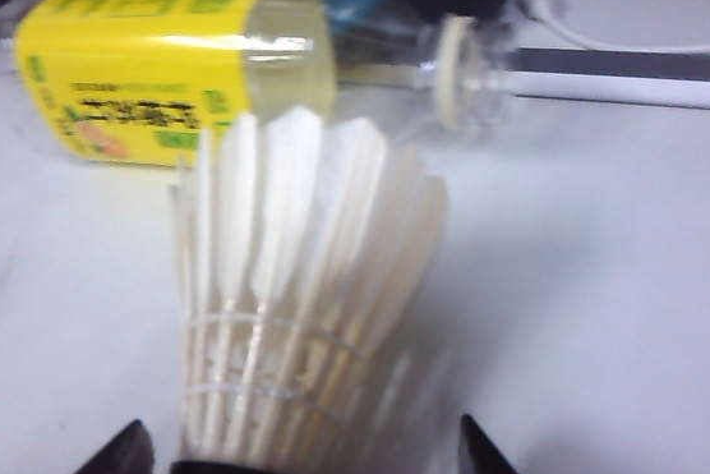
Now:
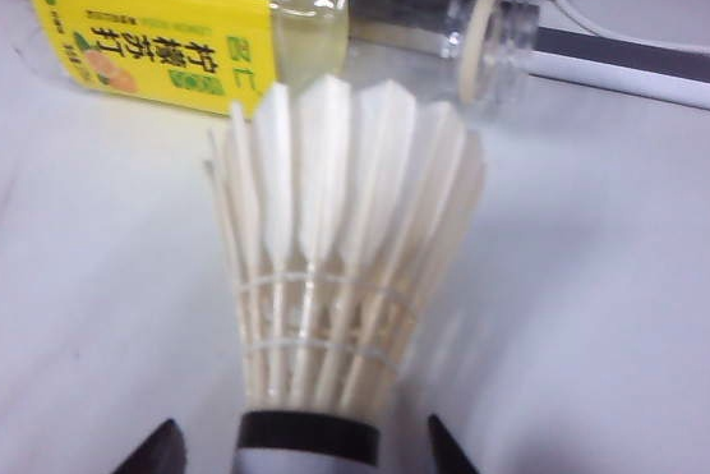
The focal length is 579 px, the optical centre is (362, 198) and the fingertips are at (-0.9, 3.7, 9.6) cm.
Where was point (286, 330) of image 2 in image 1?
[228, 374]
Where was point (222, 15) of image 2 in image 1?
[198, 71]
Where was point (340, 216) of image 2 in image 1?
[296, 253]
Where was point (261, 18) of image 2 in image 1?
[234, 69]
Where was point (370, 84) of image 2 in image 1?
[339, 121]
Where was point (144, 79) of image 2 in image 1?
[133, 144]
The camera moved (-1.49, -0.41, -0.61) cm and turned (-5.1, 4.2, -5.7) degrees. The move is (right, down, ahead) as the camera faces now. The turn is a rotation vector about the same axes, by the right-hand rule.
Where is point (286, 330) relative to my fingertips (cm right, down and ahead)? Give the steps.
Same point in image 1: (228, 374)
Lens distortion: small
Corrected for the turn = (228, 374) rotated by (5.1, -4.2, 5.7) degrees = (172, 306)
Disparity in x = 172 − 286 = -114 px
Pixels from centre = 172 − 362 = -190 px
Depth = (focal length × move right − pixels from centre × move ahead) / disparity = (579 × (-1.49) − (-190) × (-0.61)) / (-114) = (-862.71 − 115.9) / (-114) = -978.61 / (-114) = 8.6 cm
Right of the camera = (x − centre x) × depth / focal length = (286 − 362) × 8.6 / 579 = -1.1 cm
Down from the camera = (y − centre y) × depth / focal length = (330 − 198) × 8.6 / 579 = 2.0 cm
Offset = (right, down, depth) − fingertips = (-1.1, 2.0, 8.6) − (-0.9, 3.7, 9.6) = (-0.2, -1.7, -1.0) cm
If I closed now, would that point be between the fingertips? no
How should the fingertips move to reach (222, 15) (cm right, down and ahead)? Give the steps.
Same point in image 1: (198, 71)
Lens distortion: small
Corrected for the turn = (198, 71) rotated by (5.1, -4.2, 5.7) degrees = (163, -7)
Disparity in x = 163 − 222 = -59 px
Pixels from centre = 163 − 362 = -199 px
Depth = (focal length × move right − pixels from centre × move ahead) / disparity = (579 × (-1.49) − (-199) × (-0.61)) / (-59) = (-862.71 − 121.39) / (-59) = -984.1 / (-59) = 16.7 cm
Right of the camera = (x − centre x) × depth / focal length = (222 − 362) × 16.7 / 579 = -4.0 cm
Down from the camera = (y − centre y) × depth / focal length = (15 − 198) × 16.7 / 579 = -5.3 cm
Offset = (right, down, depth) − fingertips = (-4.0, -5.3, 16.7) − (-0.9, 3.7, 9.6) = (-3.1, -9.0, 7.1) cm
If I closed now, would that point be between the fingertips? no
